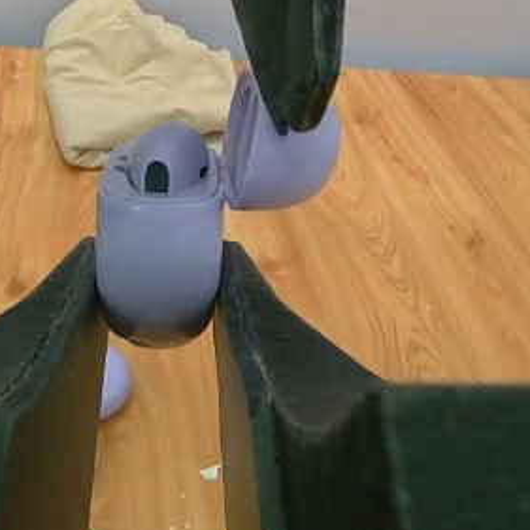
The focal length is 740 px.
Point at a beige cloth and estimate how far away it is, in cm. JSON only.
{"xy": [127, 72], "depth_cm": 68.2}
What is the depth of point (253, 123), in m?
0.114
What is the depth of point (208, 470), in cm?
38.5
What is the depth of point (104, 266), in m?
0.113
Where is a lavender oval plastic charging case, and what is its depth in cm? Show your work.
Pixel: (159, 240)
Edges: (104, 306), (267, 110)
Apparent size = sqrt((267 - 104)^2 + (306 - 110)^2) = 255 px
True size: about 4.0 cm
Depth = focal length * true size / apparent size = 740 * 4.0 / 255 = 11.6 cm
